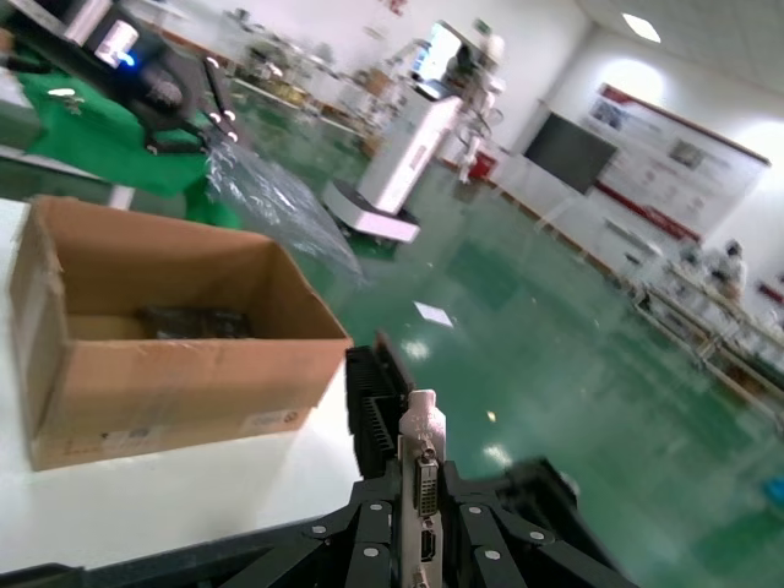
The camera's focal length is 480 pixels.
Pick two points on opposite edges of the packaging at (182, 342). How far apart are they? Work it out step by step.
Actual size ≈ 28.6 cm
Opposite edges: (164, 219), (197, 444)
Size in the image = √((197 − 164)² + (444 − 219)²) = 227 px
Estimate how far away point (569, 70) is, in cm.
738.5
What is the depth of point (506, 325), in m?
3.621
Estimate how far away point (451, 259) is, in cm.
429.6
